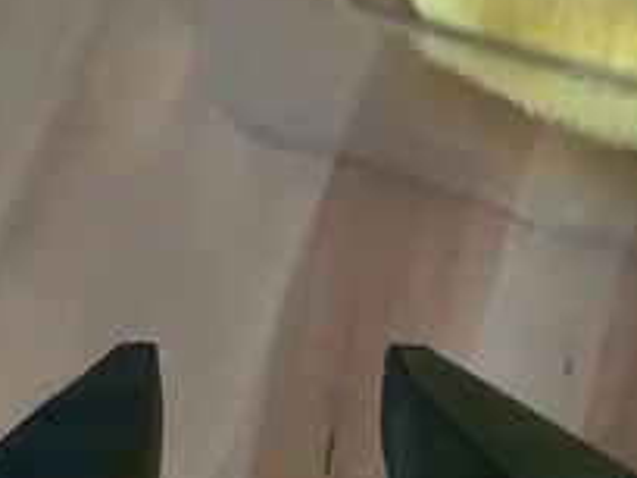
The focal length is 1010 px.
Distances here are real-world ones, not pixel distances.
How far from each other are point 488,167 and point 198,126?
70 mm

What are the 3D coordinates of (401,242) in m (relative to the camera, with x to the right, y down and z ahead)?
(0.018, 0.001, 0.236)

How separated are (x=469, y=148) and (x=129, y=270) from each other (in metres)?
0.085

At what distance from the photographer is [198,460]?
214 millimetres

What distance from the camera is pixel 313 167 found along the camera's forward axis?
24.4cm

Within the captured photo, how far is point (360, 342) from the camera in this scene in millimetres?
226

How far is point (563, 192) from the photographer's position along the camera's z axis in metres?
0.241

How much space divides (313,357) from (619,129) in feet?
0.262

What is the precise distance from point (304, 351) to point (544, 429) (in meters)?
0.140

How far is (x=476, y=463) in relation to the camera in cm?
8.1

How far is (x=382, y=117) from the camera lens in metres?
0.249

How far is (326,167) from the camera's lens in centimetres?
24.4

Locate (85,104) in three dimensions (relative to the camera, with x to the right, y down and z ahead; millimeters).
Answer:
(-59, -34, 250)

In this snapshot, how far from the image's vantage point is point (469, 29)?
0.178 metres

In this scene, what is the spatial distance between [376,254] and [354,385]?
0.103ft

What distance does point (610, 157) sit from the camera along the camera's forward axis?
246mm

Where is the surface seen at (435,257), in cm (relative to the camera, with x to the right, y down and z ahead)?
(2.6, 0.4, 23.5)

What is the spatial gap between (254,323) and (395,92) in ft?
0.226
